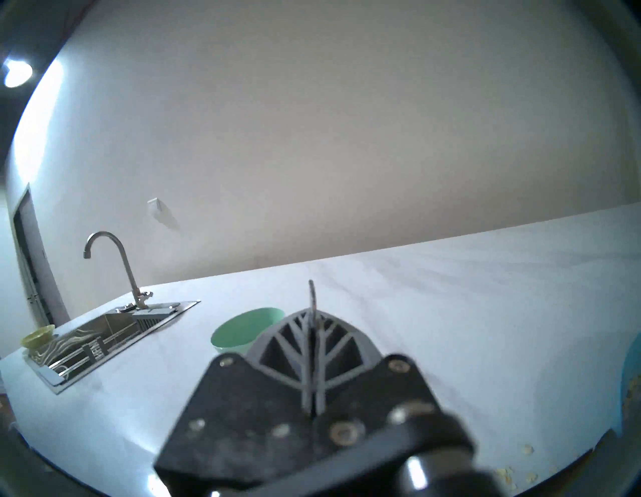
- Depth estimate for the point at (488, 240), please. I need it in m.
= 0.570
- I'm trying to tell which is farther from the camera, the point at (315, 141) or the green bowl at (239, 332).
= point at (315, 141)
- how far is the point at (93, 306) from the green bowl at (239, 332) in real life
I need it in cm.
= 190.2
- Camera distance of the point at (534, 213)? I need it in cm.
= 71.9
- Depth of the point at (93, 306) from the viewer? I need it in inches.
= 59.6
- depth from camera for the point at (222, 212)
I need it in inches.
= 41.4
